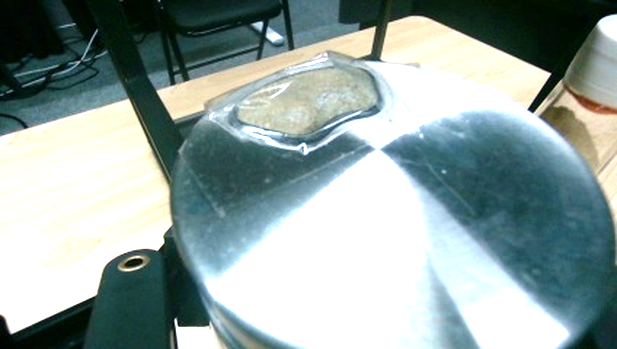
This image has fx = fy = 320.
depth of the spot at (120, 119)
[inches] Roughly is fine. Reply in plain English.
As far as I can tell, the spot at (120, 119) is 13 in from the camera.
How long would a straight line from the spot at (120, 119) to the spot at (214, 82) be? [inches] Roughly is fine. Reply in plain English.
distance from the spot at (120, 119) to the spot at (214, 82) is roughly 5 in
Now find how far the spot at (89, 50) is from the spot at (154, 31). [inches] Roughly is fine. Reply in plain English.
The direct distance between the spot at (154, 31) and the spot at (89, 50) works out to 14 in.
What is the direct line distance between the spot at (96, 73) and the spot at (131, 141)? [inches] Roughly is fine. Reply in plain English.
The distance from the spot at (96, 73) to the spot at (131, 141) is 58 in.
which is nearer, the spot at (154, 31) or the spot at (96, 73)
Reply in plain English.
Between the spot at (154, 31) and the spot at (96, 73), the one more in the foreground is the spot at (96, 73).
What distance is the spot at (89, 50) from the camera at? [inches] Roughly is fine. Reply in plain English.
The spot at (89, 50) is at a depth of 62 in.
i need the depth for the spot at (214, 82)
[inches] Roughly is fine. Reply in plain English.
The photo places the spot at (214, 82) at a depth of 16 in.
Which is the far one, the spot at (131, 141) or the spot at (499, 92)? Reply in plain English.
Of the spot at (131, 141) and the spot at (499, 92), the one sitting further away is the spot at (499, 92).
